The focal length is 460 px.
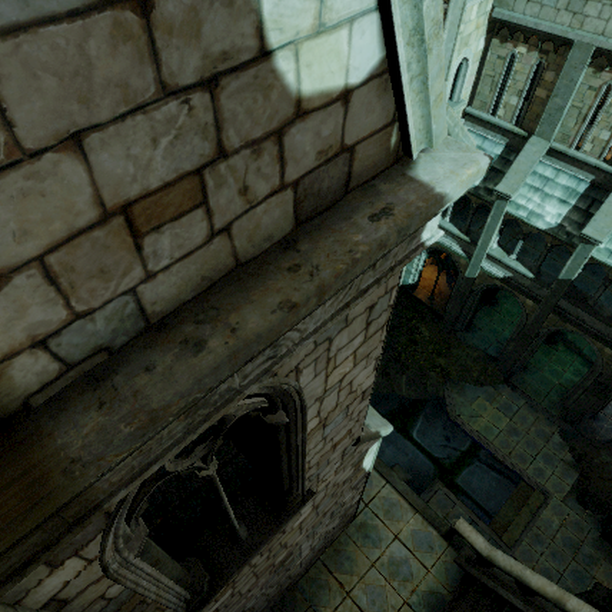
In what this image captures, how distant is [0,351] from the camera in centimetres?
159

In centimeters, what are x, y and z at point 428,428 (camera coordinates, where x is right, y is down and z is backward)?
(553, 550, -2224)

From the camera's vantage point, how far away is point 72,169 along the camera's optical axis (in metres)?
1.37

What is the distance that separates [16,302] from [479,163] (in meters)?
2.67

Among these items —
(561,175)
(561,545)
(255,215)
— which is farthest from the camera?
(561,545)

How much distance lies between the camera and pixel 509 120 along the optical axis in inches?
678

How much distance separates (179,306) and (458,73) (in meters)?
17.9

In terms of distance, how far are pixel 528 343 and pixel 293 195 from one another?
21.0 m

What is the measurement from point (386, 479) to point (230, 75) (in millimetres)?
14404

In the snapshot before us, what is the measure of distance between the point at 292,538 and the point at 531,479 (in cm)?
1583

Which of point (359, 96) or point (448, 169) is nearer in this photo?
point (359, 96)

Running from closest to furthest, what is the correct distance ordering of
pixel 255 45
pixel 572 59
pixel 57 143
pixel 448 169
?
pixel 57 143 → pixel 255 45 → pixel 448 169 → pixel 572 59

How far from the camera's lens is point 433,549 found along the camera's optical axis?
13.4m

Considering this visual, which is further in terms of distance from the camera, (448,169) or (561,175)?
(561,175)

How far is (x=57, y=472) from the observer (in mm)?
1748

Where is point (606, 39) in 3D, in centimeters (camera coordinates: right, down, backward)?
(881, -791, -1348)

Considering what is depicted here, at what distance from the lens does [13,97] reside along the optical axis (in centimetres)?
113

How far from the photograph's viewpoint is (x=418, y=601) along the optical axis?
41.6 ft

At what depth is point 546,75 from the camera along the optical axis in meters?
15.4

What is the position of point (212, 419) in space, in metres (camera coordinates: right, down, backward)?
(-0.54, 0.63, -2.61)

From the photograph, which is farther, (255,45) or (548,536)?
(548,536)

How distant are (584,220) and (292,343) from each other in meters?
17.2

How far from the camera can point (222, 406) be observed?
2651 millimetres
